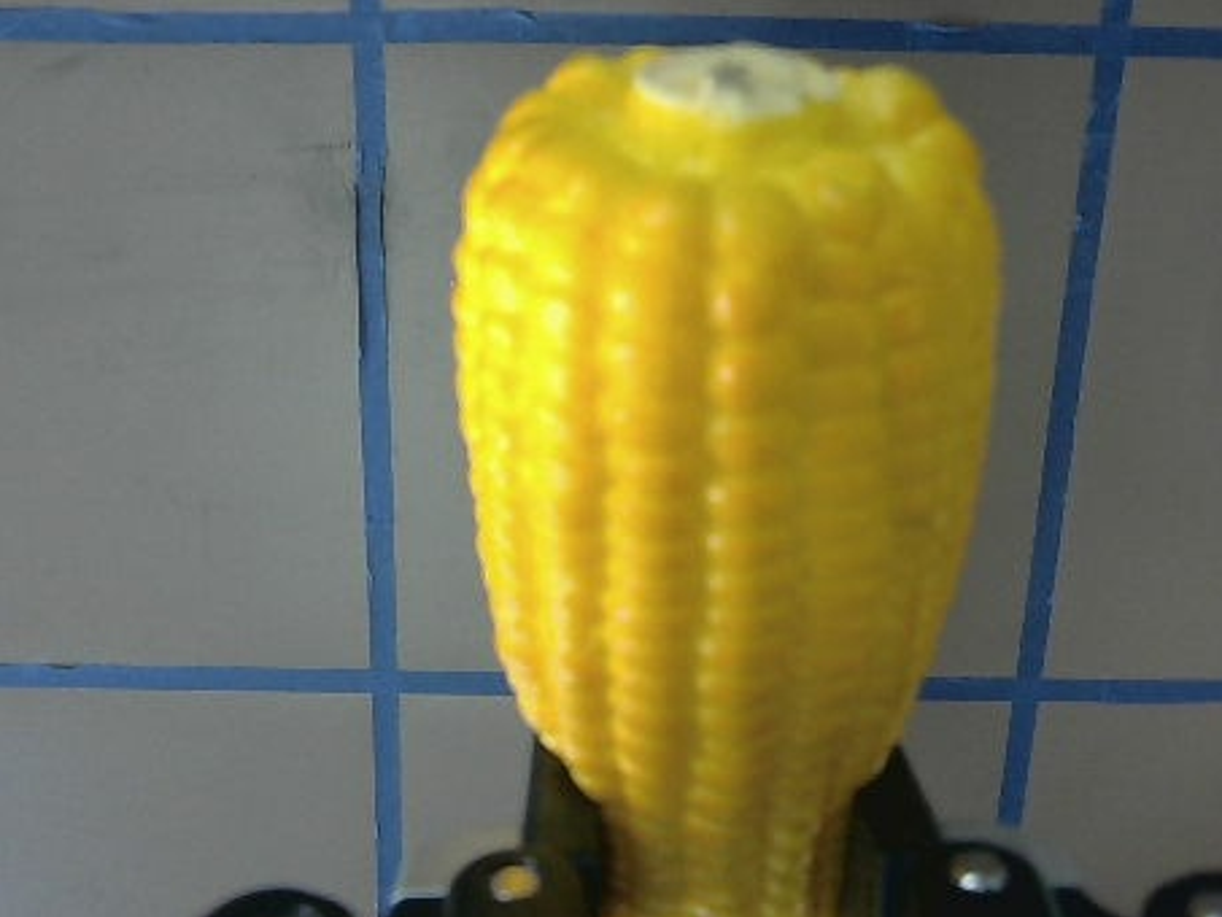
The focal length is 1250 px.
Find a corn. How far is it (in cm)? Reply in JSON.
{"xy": [724, 306], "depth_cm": 10.4}
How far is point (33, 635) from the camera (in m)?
0.460
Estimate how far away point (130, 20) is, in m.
0.400
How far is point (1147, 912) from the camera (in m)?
0.107
